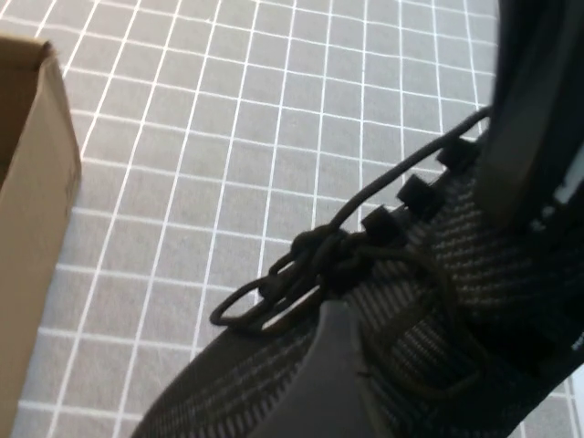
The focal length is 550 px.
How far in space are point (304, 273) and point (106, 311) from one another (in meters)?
0.257

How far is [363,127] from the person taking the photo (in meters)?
0.515

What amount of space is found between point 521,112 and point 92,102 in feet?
1.373

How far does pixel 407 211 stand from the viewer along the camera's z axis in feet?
0.582

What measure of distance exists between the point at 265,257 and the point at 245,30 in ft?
0.854

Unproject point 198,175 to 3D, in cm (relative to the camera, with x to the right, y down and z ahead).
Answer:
(-7.5, -4.7, 46.1)

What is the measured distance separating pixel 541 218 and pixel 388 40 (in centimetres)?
47.9

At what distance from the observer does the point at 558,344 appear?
0.149 m

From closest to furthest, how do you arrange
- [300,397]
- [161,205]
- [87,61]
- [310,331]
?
[300,397] → [310,331] → [161,205] → [87,61]

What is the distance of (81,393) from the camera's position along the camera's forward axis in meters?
0.362

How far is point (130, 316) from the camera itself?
39.2 cm

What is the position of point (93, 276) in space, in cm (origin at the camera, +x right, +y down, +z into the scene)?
(-14.2, 3.3, 40.3)

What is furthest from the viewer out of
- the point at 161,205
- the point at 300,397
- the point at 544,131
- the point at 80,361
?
the point at 161,205

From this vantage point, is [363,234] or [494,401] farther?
[363,234]

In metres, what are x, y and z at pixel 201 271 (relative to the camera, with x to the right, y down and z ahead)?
(-0.066, 0.030, 0.417)

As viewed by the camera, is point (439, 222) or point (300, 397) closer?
point (300, 397)

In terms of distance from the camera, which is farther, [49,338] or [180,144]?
[180,144]

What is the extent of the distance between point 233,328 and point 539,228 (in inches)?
3.86

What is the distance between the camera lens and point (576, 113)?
0.130 m

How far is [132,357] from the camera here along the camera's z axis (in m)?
0.378

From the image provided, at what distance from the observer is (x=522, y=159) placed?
0.468ft

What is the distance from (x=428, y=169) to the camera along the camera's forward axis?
1.639 feet

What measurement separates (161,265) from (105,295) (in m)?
0.045
